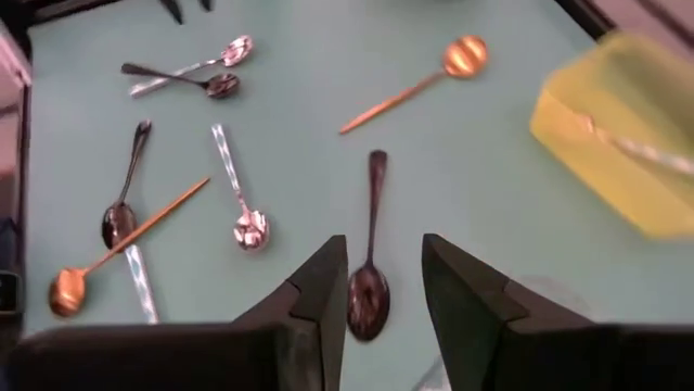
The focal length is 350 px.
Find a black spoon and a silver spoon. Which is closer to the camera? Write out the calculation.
Black spoon: pixel (370, 292), depth ≈ 32.7 cm
Silver spoon: pixel (252, 228), depth ≈ 36.3 cm
Comparison: 32.7 < 36.3
Closer: black spoon
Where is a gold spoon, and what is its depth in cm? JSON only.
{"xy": [466, 50], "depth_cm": 41.9}
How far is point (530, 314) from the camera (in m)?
0.061
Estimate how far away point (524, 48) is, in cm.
44.6
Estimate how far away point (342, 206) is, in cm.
38.0
